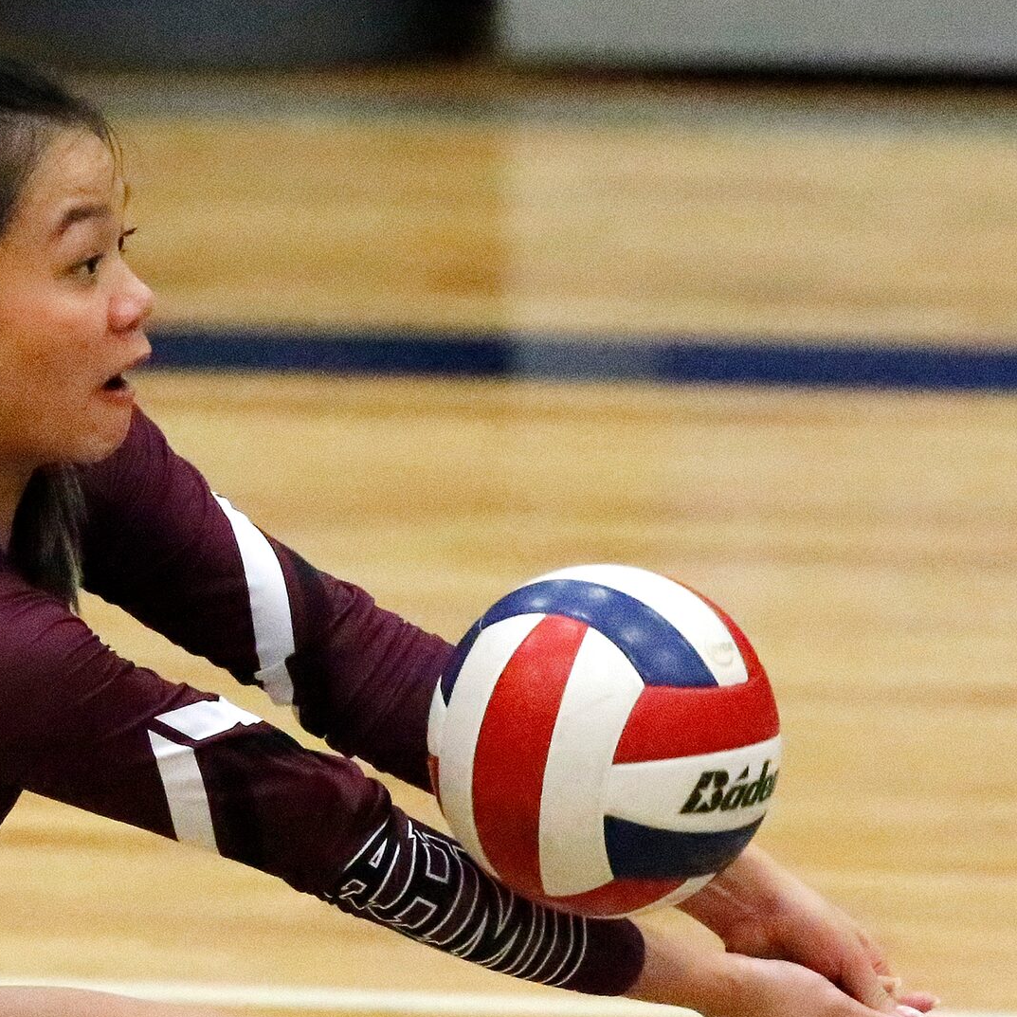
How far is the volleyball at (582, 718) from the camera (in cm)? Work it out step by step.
Endpoints: (428, 740), (780, 740)
Actual size ≈ 19.0 cm
Apparent size = 780 - 428 = 352 px
Focal length ≈ 16740 px
Distance = focal length × actual size / apparent size = 16740 × 19.0 / 352 = 903.6 cm
